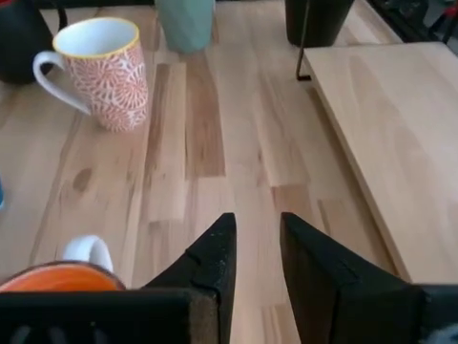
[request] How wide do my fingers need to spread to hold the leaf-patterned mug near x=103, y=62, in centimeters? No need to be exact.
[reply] 11 centimeters
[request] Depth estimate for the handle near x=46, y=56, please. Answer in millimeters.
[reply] 308 millimeters
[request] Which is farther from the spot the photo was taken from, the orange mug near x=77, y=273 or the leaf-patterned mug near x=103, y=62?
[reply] the leaf-patterned mug
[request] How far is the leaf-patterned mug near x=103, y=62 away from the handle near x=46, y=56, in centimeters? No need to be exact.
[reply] 6 centimeters
